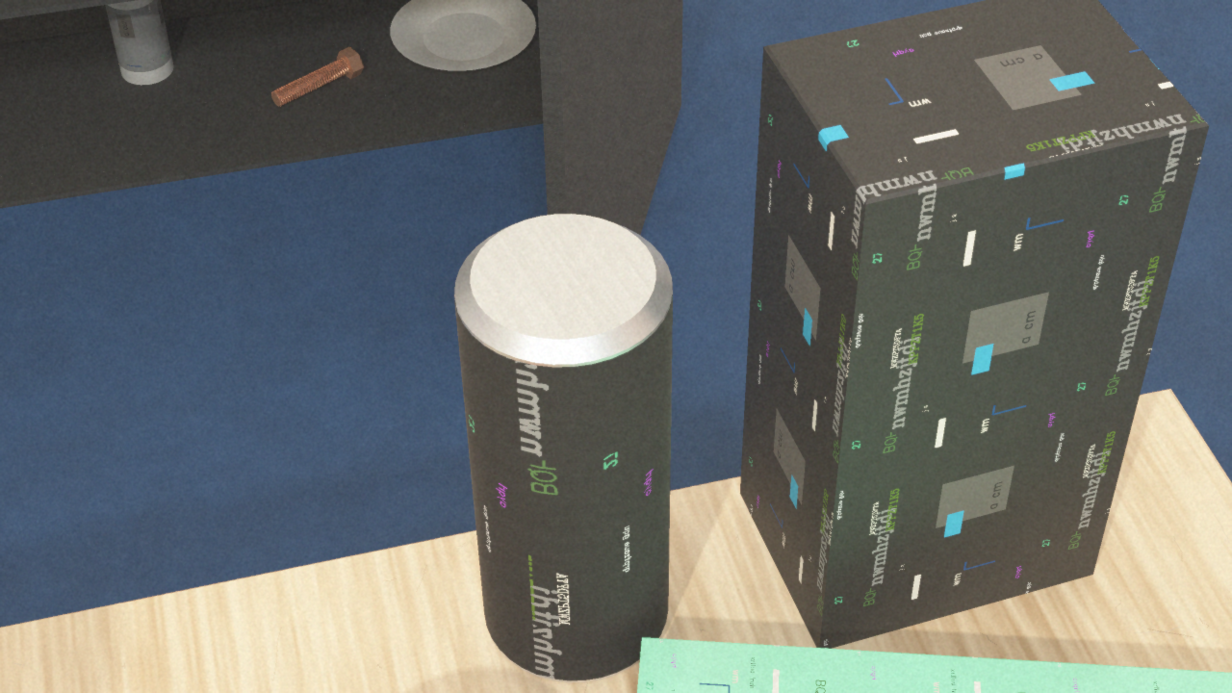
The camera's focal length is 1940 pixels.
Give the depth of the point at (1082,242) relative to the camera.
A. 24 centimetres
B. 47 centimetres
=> B. 47 centimetres
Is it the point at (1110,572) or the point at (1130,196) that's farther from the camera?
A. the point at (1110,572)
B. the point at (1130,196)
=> A. the point at (1110,572)
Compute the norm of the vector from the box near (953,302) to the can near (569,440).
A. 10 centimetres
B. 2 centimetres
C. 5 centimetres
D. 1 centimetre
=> A. 10 centimetres
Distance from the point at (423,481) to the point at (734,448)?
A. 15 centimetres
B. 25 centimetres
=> B. 25 centimetres
